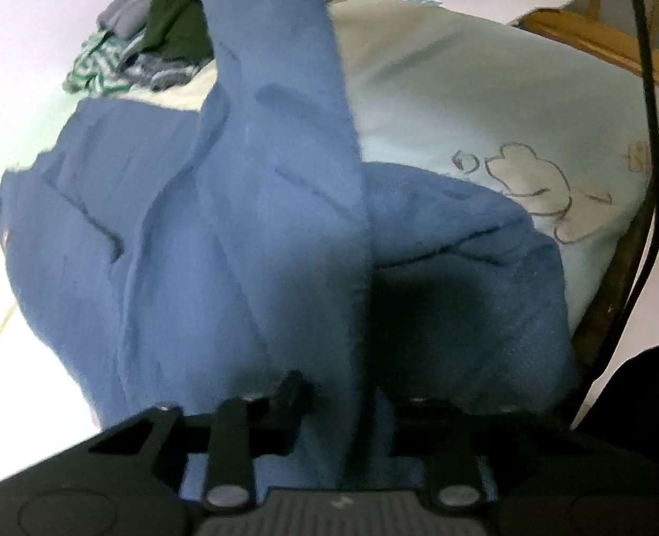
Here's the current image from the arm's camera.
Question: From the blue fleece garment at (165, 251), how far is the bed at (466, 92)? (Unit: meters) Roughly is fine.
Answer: Looks like 0.26 m.

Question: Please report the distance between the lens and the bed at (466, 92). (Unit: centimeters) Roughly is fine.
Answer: That's 30 cm.

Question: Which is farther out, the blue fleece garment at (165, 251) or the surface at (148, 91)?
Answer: The farther one is the surface at (148, 91).

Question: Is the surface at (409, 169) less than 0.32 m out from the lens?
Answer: Yes.

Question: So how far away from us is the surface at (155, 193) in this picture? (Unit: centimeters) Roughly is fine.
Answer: Estimated at 25 cm.

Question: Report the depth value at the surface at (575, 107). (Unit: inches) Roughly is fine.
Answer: It's 11 in away.

